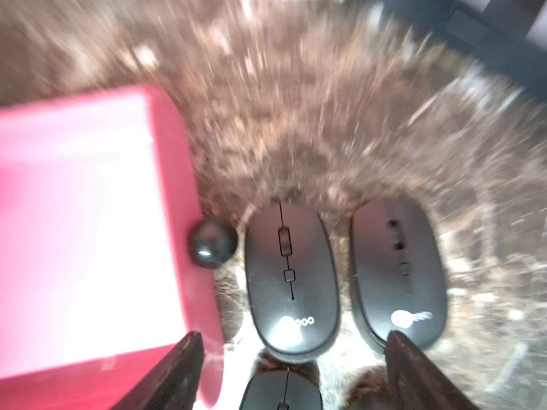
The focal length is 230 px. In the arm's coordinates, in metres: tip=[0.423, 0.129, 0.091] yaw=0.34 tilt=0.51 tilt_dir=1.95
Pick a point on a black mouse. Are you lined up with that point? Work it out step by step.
Black mouse: at (289, 261)
Where the gripper would land: (295, 305)
Offset right in the image ≈ -0.003 m
Offset up in the image ≈ 0.023 m
Image right, in the arm's axes = (cos(yaw), sin(yaw)) = (cos(0.34), sin(0.34)) = (0.943, 0.333)
Image up, in the arm's axes = (-sin(yaw), cos(yaw)) = (-0.333, 0.943)
Move = offset right × image right + offset up × image up = -0.003 × (0.943, 0.333) + 0.023 × (-0.333, 0.943) = (-0.010, 0.021) m
New position = tip + move = (0.423, 0.129) + (-0.010, 0.021) = (0.413, 0.150) m
Length of the move = √((-0.010)² + 0.021²) = 0.023 m
Lined up (within 0.02 m)? 0.023 ≥ 0.02, so no
